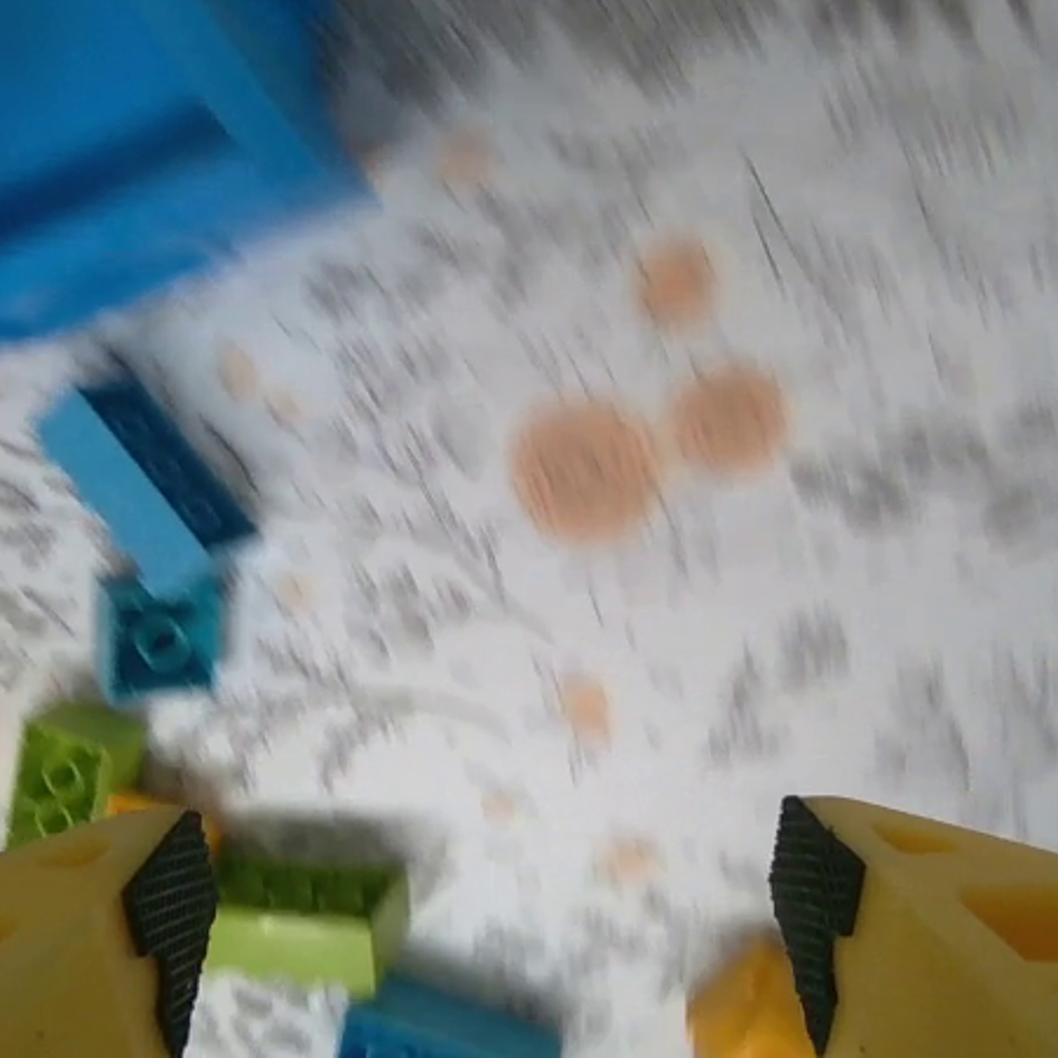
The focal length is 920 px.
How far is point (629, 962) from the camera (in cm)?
26.6
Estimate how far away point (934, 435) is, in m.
0.229
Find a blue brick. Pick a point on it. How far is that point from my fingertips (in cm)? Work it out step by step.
Where the fingertips would meet: at (492, 843), depth ≈ 9.3 cm
Blue brick: at (170, 512), depth ≈ 24.8 cm
Ahead = object depth - fingertip depth = 24.8 - 9.3 = 15.5 cm
Right of the fingertips ≈ -8.5 cm
Down from the fingertips ≈ -3.1 cm
Straight-line distance = sqrt(ahead^2 + right^2 + down^2) = sqrt(15.5^2 + (-8.5)^2 + (-3.1)^2) = 17.9 cm
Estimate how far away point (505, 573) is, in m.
0.260
